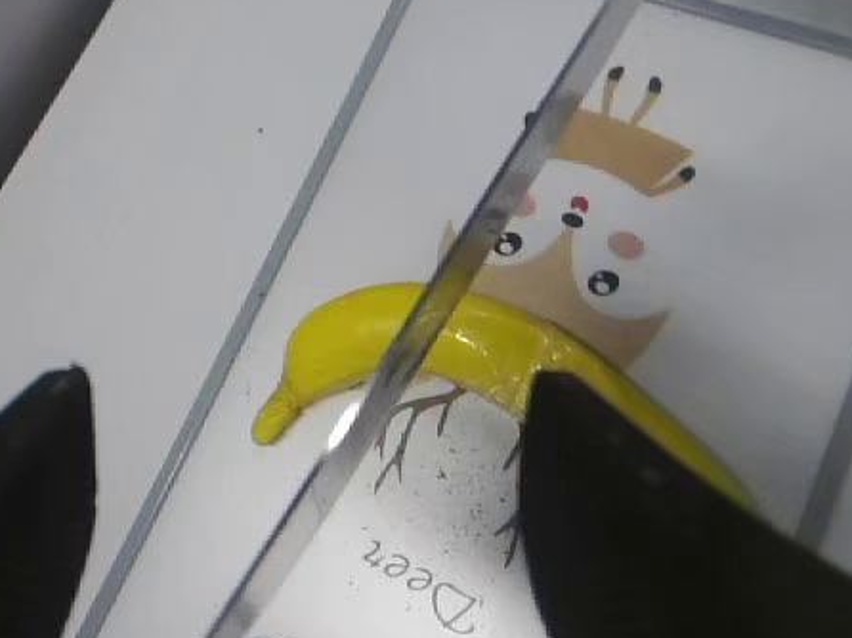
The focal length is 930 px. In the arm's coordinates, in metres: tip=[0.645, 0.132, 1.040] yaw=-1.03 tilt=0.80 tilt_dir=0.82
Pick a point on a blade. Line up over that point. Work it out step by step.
Blade: at (285, 558)
Going straight down, the gripper lands at: (481, 546)
Gap right in the picture ≈ -0.074 m
Gap up in the picture ≈ -0.005 m
Picture right, in the arm's axes = (cos(yaw), sin(yaw)) = (cos(-1.03), sin(-1.03)) = (0.515, -0.857)
Picture up, in the arm's axes = (-sin(yaw), cos(yaw)) = (0.857, 0.515)
Move = gap right × picture right + gap up × picture up = -0.074 × (0.515, -0.857) + (-0.005) × (0.857, 0.515) = (-0.042, 0.061) m
New position = tip + move = (0.645, 0.132) + (-0.042, 0.061) = (0.603, 0.193) m
Length of the move = √((-0.042)² + 0.061²) = 0.074 m
Already lined up (within 0.02 m)? 0.074 ≥ 0.02, so no
